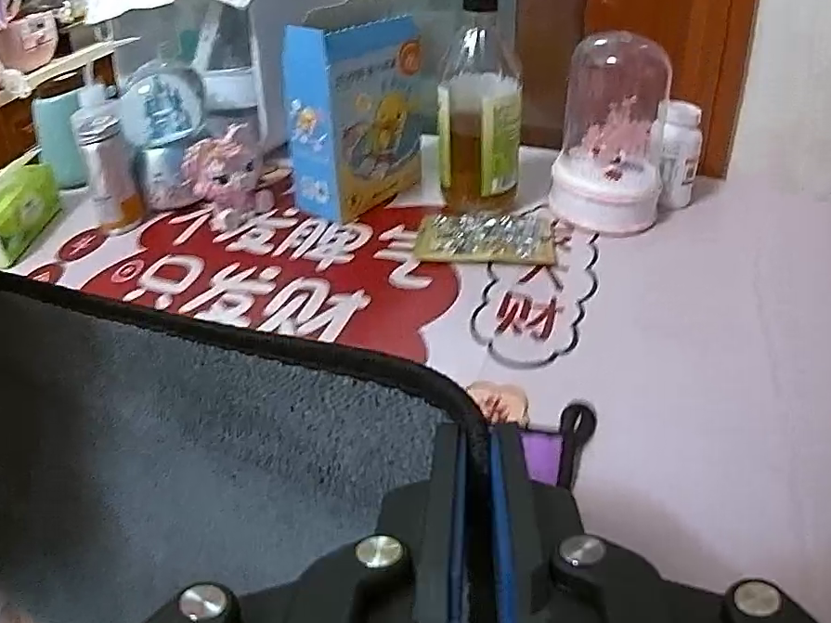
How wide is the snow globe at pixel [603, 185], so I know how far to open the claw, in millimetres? Roughly 89 mm.
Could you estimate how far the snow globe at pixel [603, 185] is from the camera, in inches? It's 19.2 in away.
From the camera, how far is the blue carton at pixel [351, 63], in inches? Close to 17.2 in.
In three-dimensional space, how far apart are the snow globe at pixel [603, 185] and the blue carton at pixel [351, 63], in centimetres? They're about 24.2 cm apart.
